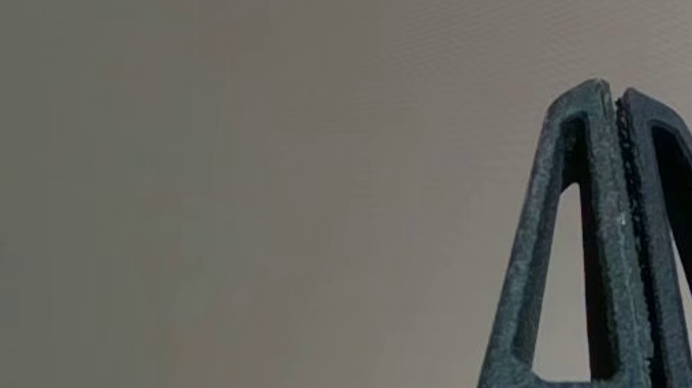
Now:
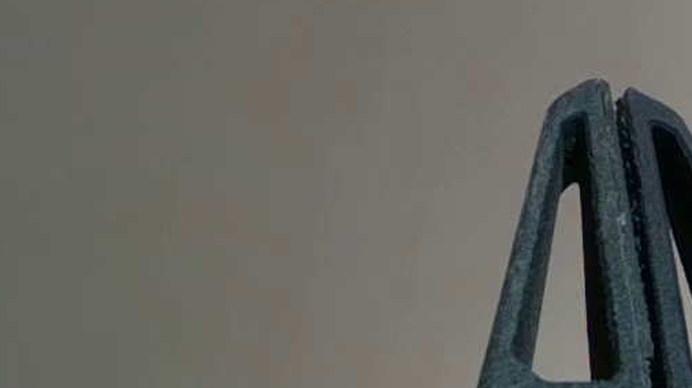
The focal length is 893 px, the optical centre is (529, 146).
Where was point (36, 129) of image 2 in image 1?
[34, 127]
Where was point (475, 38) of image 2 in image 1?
[476, 37]
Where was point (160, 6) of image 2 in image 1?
[159, 4]
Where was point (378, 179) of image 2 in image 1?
[378, 178]
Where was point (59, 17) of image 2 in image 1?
[58, 15]
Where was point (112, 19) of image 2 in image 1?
[111, 17]
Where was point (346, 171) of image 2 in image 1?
[346, 169]
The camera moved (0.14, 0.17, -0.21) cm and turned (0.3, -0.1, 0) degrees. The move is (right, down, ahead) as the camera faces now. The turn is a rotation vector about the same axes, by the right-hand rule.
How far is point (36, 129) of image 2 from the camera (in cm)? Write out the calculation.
Same point in image 1: (34, 127)
Lens distortion: small
Corrected for the turn = (34, 127) rotated by (-0.3, 0.1, 0) degrees = (36, 132)
Parallax in y = 132 − 129 = 3 px, too small to triangulate
Depth ≈ 51.2 cm
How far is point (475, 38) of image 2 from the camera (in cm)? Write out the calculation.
Same point in image 1: (476, 37)
Lens distortion: small
Corrected for the turn = (476, 37) rotated by (-0.3, 0.1, 0) degrees = (478, 42)
Parallax in y = 42 − 38 = 4 px, too small to triangulate
Depth ≈ 49.0 cm
